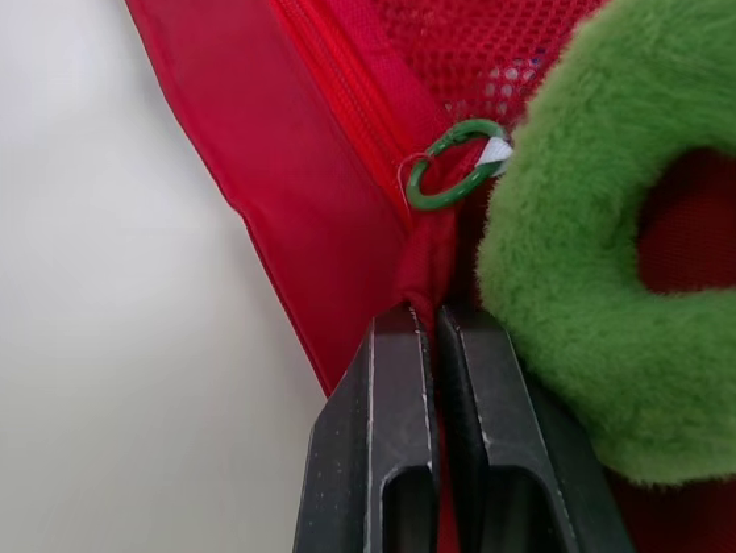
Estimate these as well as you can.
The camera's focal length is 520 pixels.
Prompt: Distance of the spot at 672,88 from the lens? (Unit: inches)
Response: 2.6

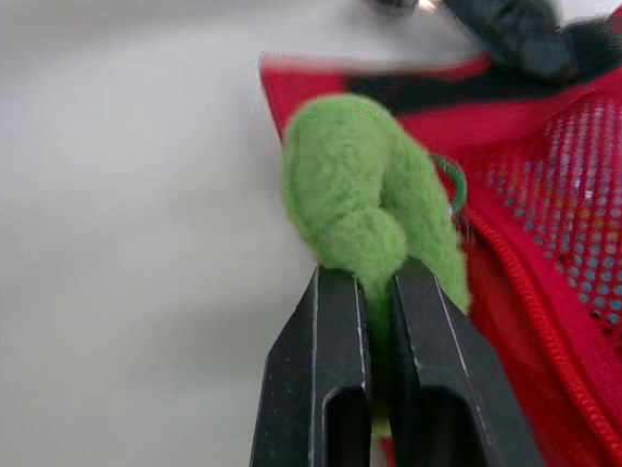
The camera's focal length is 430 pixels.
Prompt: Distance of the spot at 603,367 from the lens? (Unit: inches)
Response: 3.8

